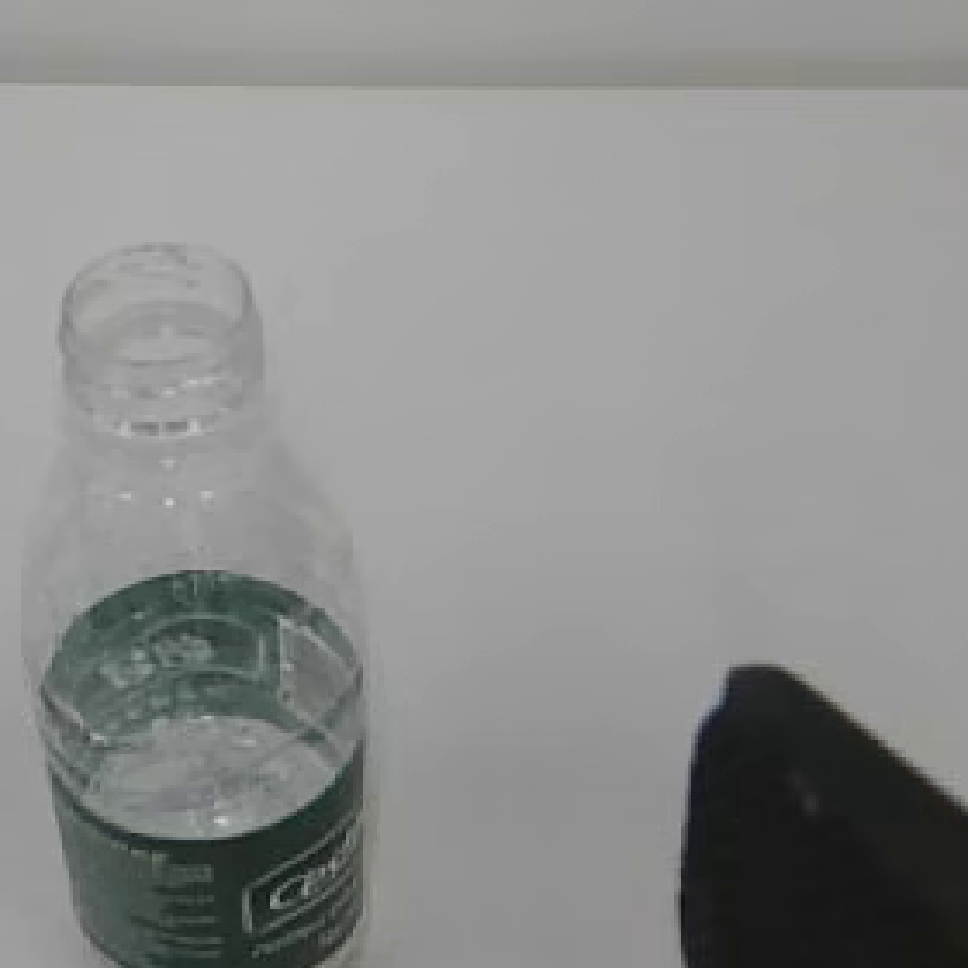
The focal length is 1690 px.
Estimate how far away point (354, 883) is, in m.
0.322
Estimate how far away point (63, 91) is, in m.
0.589
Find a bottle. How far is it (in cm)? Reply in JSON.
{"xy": [191, 624], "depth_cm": 26.8}
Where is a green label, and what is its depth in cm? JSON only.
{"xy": [209, 917], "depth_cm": 29.8}
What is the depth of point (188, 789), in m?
0.280
